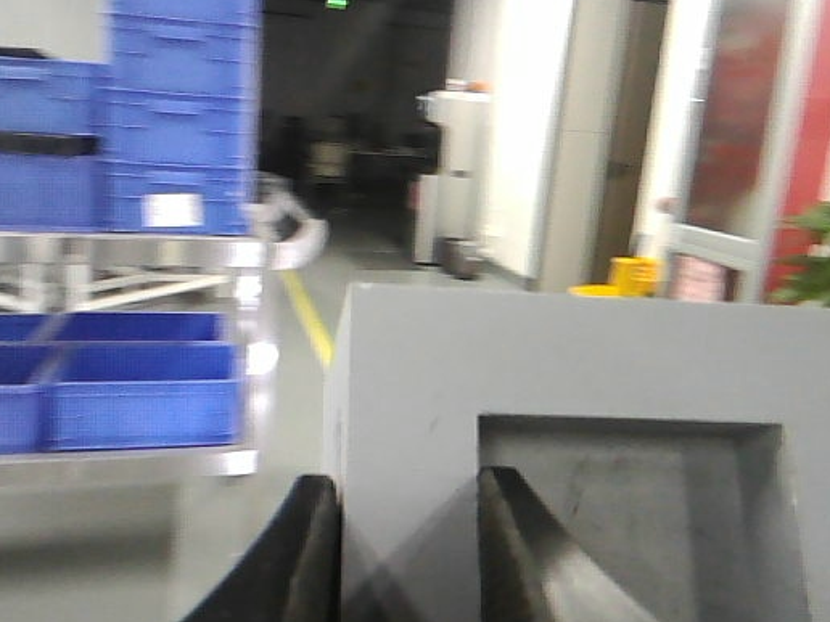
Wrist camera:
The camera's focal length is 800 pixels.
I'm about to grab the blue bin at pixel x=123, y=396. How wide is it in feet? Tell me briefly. Probably around 1.3ft.
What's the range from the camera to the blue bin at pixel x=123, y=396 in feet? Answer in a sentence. The camera is 6.0ft from the blue bin at pixel x=123, y=396.
